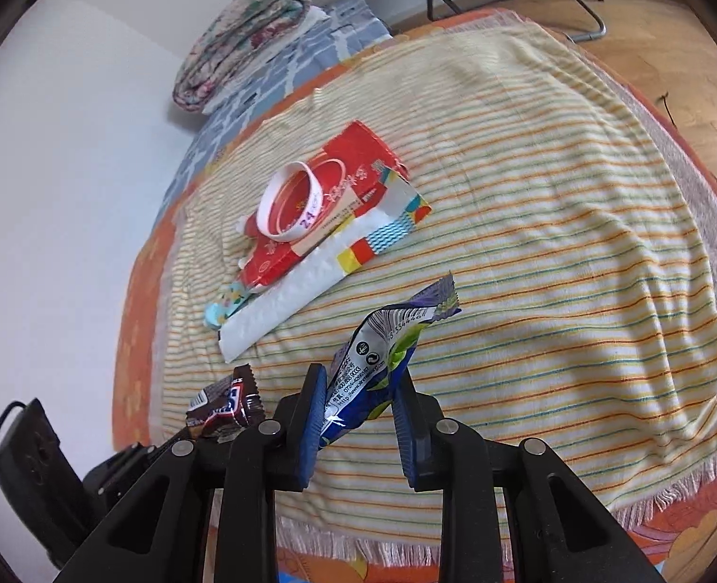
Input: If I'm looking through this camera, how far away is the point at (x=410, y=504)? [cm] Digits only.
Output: 12.4
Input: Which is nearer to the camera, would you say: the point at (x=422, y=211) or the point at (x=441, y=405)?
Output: point at (x=441, y=405)
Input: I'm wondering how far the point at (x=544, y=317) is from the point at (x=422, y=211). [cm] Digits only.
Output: 8.8
